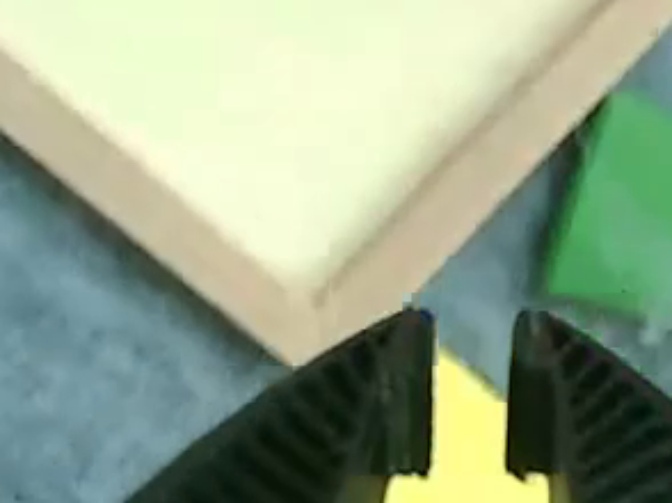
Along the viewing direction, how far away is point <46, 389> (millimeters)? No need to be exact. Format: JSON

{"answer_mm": 176}

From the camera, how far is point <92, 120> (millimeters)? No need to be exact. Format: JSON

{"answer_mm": 161}

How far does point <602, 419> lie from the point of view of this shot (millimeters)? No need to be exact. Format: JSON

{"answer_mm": 104}

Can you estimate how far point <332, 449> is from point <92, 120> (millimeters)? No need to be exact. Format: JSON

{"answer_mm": 79}

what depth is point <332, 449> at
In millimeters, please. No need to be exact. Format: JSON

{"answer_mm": 101}

